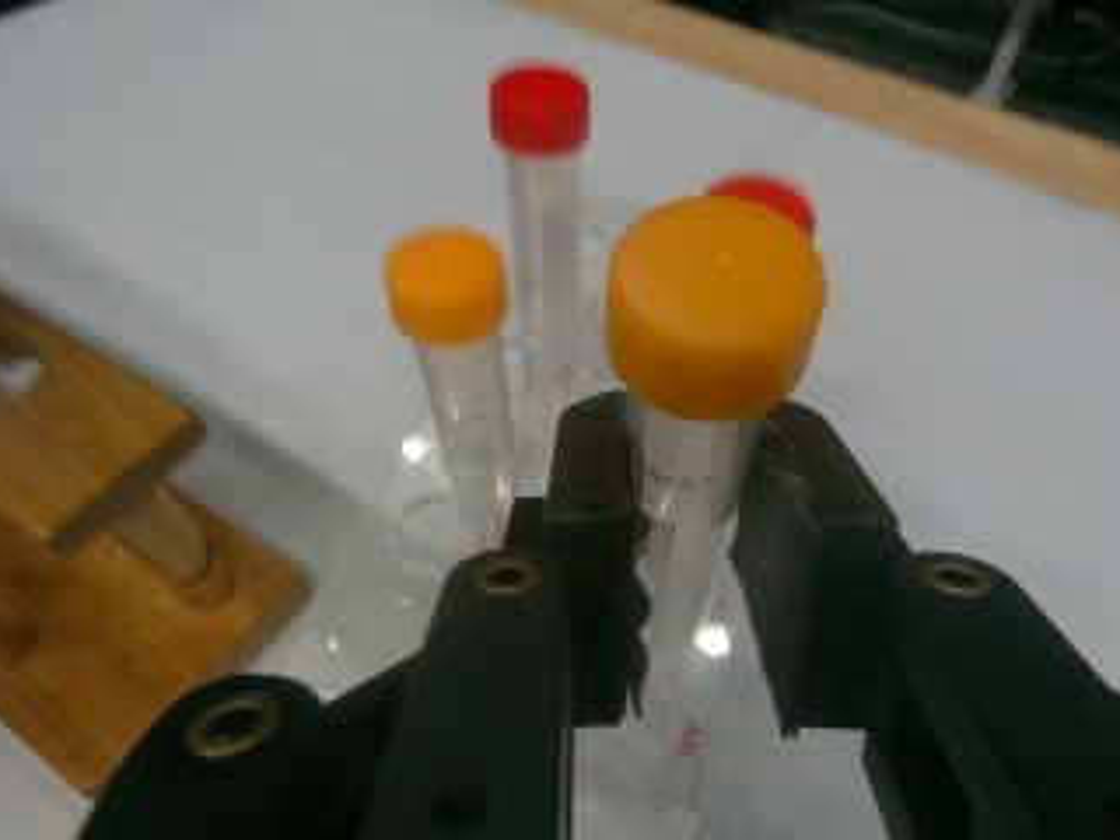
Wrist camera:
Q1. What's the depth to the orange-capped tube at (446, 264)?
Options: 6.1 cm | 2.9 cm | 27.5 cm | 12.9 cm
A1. 12.9 cm

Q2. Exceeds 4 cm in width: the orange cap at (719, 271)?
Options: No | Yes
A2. No

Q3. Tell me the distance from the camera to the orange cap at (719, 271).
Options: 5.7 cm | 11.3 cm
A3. 5.7 cm

